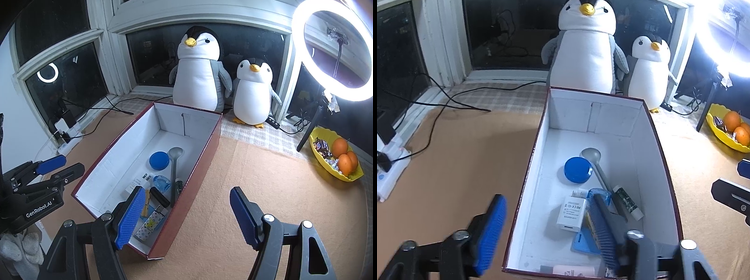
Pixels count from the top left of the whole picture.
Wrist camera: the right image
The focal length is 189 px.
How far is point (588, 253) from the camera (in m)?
0.235
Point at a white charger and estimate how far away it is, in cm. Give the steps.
Position in the image: (571, 213)
Edges: (559, 210), (583, 216)
Span in pixels = √((583 - 559)² + (216 - 210)²) = 25 px
True span ≈ 3.4 cm
Depth = focal length · true span / span in pixels = 189 · 3.4 / 25 = 25.7 cm
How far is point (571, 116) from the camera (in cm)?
38.0
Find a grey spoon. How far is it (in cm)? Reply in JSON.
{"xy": [600, 171], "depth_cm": 32.6}
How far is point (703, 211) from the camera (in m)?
0.265
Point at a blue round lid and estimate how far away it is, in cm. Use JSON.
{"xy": [577, 170], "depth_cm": 31.6}
